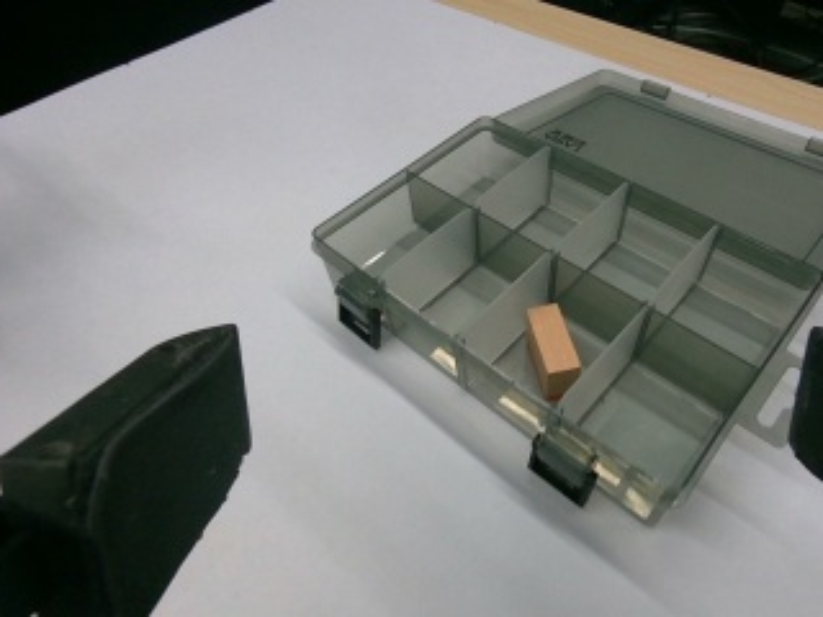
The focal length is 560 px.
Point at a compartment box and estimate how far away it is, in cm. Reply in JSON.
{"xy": [621, 204], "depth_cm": 28.5}
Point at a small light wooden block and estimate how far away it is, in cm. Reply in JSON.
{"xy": [554, 350], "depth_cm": 23.7}
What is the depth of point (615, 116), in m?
0.372
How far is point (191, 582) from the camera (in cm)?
20.9
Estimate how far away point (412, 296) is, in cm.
27.3
